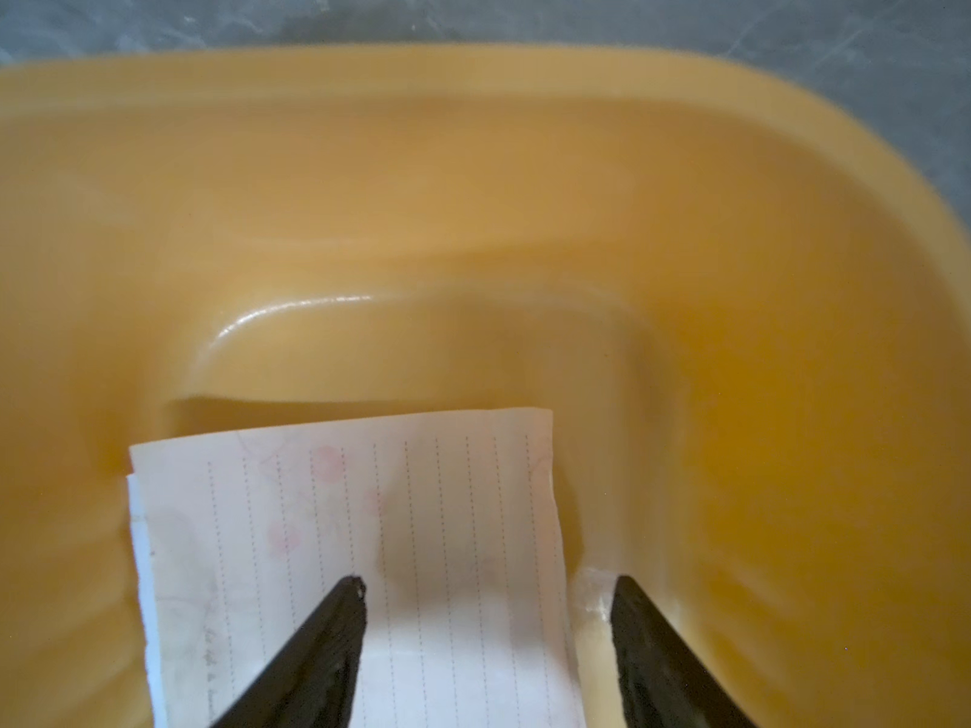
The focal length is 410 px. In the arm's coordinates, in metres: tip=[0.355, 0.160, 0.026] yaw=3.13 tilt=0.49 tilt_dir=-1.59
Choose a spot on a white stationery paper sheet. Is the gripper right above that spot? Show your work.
White stationery paper sheet: pixel (414, 502)
Spot straight below the gripper: (480, 577)
Offset right in the image ≈ -0.017 m
Offset up in the image ≈ 0.019 m
Image right, in the arm's axes = (cos(yaw), sin(yaw)) = (cos(3.13), sin(3.13)) = (-1.000, 0.012)
Image up, in the arm's axes = (-sin(yaw), cos(yaw)) = (-0.012, -1.000)
Move = offset right × image right + offset up × image up = -0.017 × (-1.000, 0.012) + 0.019 × (-0.012, -1.000) = (0.017, -0.019) m
Goal = tip + move = (0.355, 0.160) + (0.017, -0.019) = (0.372, 0.141) m
Distance to move = √(0.017² + (-0.019)²) = 0.025 m
Lined up (within 0.02 m)? 0.025 ≥ 0.02, so no
